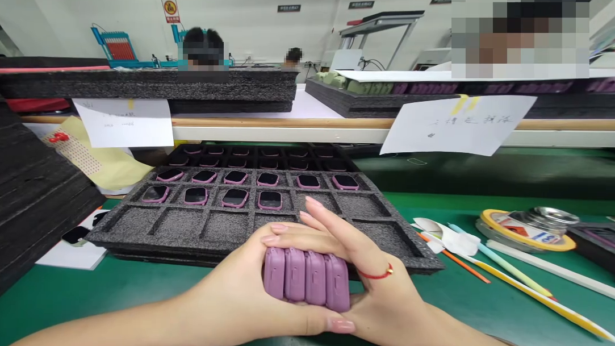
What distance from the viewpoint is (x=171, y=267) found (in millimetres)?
235

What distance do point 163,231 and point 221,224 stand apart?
0.082 meters

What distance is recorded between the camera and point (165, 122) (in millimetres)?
222

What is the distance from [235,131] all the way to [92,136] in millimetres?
233

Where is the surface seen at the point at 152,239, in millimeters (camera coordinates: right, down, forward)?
(-186, 113, 177)

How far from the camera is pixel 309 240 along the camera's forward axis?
0.510ft

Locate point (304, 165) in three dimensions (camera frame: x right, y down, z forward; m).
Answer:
(-0.011, -0.023, 0.425)

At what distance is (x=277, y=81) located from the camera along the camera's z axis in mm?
218

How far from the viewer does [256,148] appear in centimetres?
46.5

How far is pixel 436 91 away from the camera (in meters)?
0.331

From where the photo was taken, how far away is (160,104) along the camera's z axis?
21.6cm

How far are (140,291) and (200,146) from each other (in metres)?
0.397

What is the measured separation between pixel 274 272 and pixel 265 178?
9.38 inches

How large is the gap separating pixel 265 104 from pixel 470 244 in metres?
0.474

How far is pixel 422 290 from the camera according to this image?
34.2 centimetres

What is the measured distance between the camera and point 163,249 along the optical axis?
187 mm

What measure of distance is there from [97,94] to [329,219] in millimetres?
341

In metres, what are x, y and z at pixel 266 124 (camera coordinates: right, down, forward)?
(-0.061, -0.099, 0.271)
